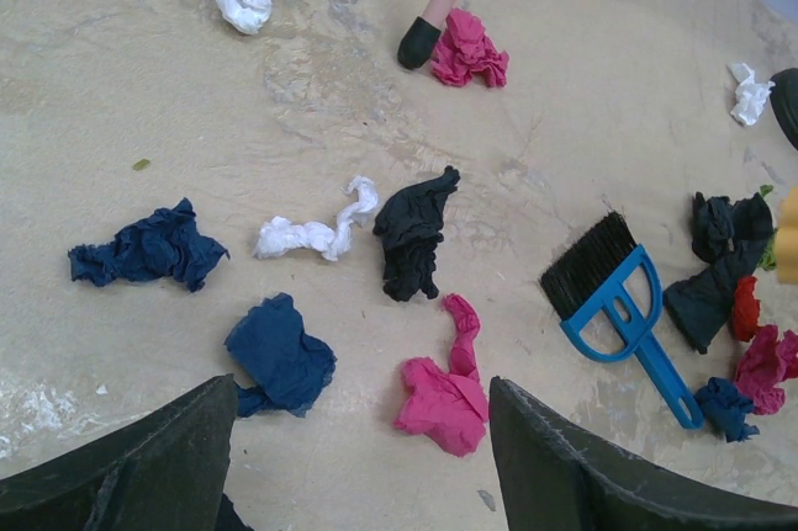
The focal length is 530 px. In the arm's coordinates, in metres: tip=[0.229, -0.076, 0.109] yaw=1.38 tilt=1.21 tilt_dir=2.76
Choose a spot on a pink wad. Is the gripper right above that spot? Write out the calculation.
Pink wad: pixel (445, 407)
Going straight down, the gripper lands at: (265, 419)
Error right in the image: about 0.085 m
Error up in the image: about 0.009 m
Image right, in the arm's axes = (cos(yaw), sin(yaw)) = (cos(1.38), sin(1.38)) = (0.190, 0.982)
Image up, in the arm's axes = (-sin(yaw), cos(yaw)) = (-0.982, 0.190)
Move = error right * image right + error up * image up = 0.085 * (0.190, 0.982) + 0.009 * (-0.982, 0.190) = (0.007, 0.085) m
New position = tip + move = (0.229, -0.076) + (0.007, 0.085) = (0.236, 0.009) m
Distance to move = sqrt(0.007^2 + 0.085^2) = 0.085 m
Lined up (within 0.02 m)? 0.085 >= 0.02, so no
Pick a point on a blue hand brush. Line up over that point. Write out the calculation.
Blue hand brush: pixel (584, 280)
Going straight down, the gripper lands at: (265, 419)
Error right in the image: about 0.203 m
Error up in the image: about 0.100 m
Image right, in the arm's axes = (cos(yaw), sin(yaw)) = (cos(1.38), sin(1.38)) = (0.190, 0.982)
Image up, in the arm's axes = (-sin(yaw), cos(yaw)) = (-0.982, 0.190)
Move = error right * image right + error up * image up = 0.203 * (0.190, 0.982) + 0.100 * (-0.982, 0.190) = (-0.060, 0.218) m
New position = tip + move = (0.229, -0.076) + (-0.060, 0.218) = (0.169, 0.142) m
Distance to move = sqrt((-0.060)^2 + 0.218^2) = 0.226 m
Lined up before moving (within 0.02 m)? 0.226 >= 0.02, so no
